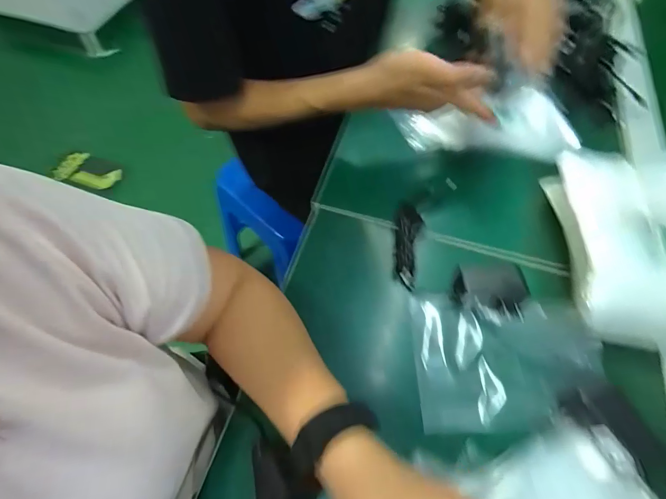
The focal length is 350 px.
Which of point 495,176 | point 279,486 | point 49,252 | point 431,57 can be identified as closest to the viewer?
point 49,252

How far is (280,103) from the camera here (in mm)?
432

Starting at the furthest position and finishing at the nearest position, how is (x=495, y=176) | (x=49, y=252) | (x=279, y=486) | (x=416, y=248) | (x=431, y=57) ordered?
(x=495, y=176), (x=416, y=248), (x=431, y=57), (x=279, y=486), (x=49, y=252)

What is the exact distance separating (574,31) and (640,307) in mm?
454

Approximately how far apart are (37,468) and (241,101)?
16.32 inches

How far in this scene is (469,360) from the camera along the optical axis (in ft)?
1.186

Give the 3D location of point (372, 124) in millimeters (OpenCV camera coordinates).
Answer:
(54, -172, 485)

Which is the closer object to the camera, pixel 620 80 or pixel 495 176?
pixel 495 176

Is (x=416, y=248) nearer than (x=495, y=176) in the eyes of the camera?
Yes

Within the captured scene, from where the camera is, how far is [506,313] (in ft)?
1.236

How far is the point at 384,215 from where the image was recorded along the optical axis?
18.23 inches

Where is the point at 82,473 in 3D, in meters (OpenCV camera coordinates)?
(-0.123, 0.110, 0.173)

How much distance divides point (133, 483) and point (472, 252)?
37.1 centimetres

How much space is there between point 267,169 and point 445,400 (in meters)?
0.464

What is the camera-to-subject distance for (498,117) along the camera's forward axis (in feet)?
1.764

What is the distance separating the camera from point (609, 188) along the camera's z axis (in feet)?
1.304

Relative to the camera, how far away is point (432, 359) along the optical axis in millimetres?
363

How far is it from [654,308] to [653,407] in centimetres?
9.9

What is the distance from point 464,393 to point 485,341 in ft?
0.193

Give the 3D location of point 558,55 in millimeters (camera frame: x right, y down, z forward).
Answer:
(369, -318, 576)

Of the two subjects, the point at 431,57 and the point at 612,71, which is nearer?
the point at 431,57

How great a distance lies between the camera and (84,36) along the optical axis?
1.508 metres

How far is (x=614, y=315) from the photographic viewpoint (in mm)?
381
